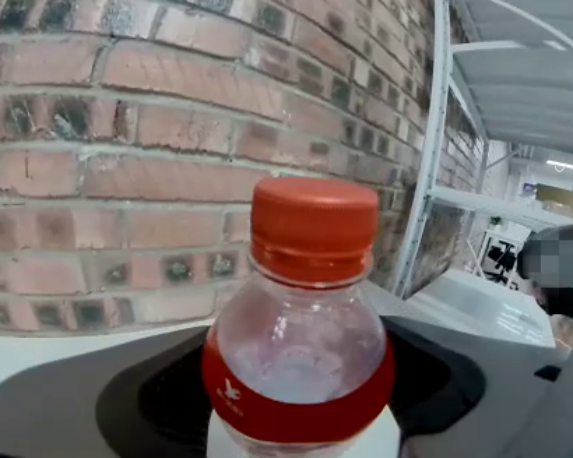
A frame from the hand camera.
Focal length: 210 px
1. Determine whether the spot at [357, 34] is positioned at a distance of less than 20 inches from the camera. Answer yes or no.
yes
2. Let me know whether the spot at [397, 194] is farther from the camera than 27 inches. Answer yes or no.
no
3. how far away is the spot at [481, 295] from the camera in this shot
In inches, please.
Estimated at 29.5 inches.
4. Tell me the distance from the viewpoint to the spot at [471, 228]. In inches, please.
About 41.4 inches from the camera.
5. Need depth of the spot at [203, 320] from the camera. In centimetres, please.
Roughly 31.8 centimetres from the viewpoint.
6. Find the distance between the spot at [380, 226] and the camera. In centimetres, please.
Around 51.6 centimetres.
